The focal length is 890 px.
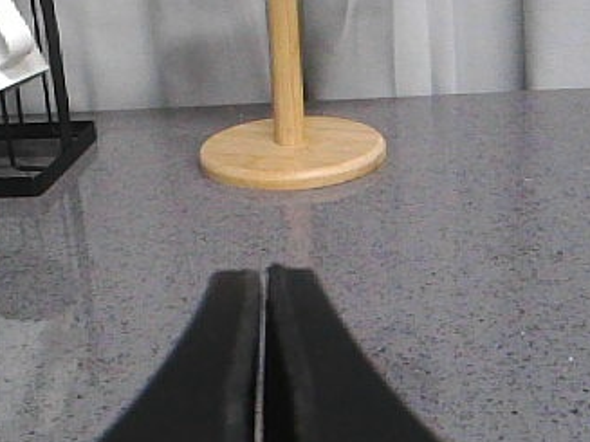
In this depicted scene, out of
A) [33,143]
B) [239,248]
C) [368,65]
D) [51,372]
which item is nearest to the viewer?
[51,372]

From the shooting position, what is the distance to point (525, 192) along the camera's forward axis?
0.549 meters

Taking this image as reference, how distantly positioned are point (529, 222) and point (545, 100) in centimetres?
24.5

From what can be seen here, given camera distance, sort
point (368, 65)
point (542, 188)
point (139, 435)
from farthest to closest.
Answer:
1. point (368, 65)
2. point (542, 188)
3. point (139, 435)

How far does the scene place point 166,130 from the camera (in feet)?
2.331

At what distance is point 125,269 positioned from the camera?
0.480m

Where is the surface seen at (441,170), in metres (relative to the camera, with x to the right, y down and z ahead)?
(0.097, -0.034, 0.593)

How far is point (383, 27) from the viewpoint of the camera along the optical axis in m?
0.744

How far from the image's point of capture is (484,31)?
748 mm

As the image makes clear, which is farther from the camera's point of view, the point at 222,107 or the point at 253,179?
the point at 222,107

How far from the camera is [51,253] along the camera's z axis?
1.657 feet

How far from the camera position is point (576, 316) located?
1.346ft

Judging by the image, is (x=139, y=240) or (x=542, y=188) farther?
(x=542, y=188)

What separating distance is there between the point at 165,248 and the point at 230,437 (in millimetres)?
430

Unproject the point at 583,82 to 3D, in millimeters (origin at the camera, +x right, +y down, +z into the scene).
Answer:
(240, -116, 744)

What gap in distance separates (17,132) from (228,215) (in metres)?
0.253

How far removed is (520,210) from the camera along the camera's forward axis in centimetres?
52.6

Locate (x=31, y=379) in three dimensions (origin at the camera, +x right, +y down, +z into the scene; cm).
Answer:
(-11.2, 6.7, 38.3)

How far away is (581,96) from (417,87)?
5.20 inches

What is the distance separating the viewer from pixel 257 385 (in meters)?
0.092

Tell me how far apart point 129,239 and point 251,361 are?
1.425 feet

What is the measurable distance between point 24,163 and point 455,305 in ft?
1.190

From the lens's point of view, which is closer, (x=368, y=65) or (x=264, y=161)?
(x=264, y=161)
